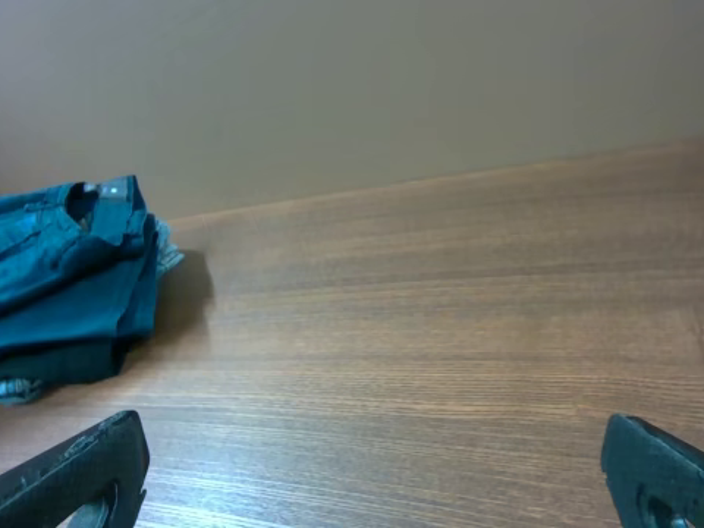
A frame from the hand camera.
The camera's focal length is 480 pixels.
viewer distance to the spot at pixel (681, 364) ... 28 cm
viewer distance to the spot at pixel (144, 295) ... 50 cm
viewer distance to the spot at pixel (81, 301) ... 46 cm
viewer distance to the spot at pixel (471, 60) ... 52 cm
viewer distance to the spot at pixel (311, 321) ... 44 cm
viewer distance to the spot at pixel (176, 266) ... 64 cm
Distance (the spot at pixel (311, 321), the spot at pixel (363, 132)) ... 29 cm
